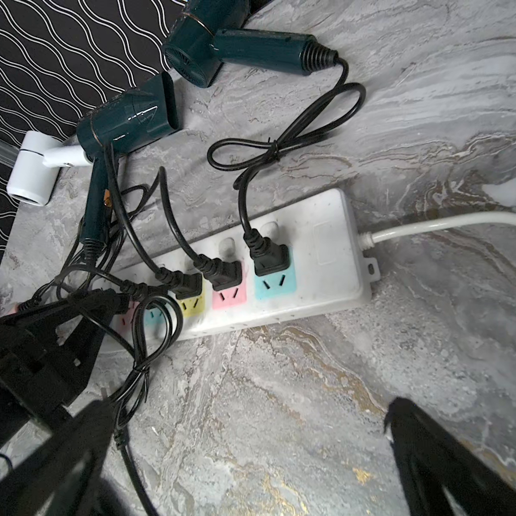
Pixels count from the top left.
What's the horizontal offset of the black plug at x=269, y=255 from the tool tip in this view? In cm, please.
right by 0.6 cm
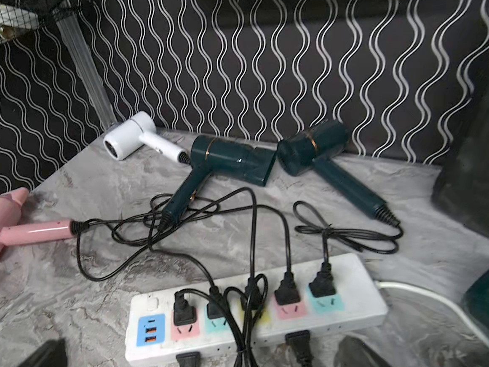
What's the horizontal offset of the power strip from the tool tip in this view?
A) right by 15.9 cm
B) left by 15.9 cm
A)
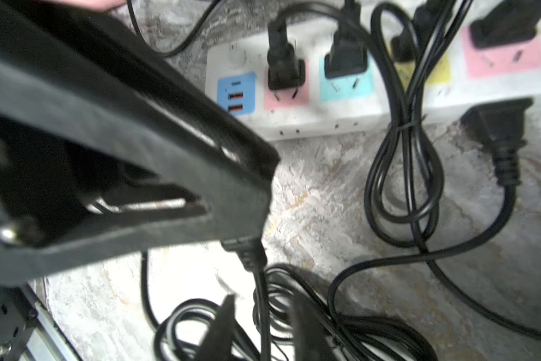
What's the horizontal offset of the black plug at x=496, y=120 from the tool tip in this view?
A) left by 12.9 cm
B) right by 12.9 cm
B)
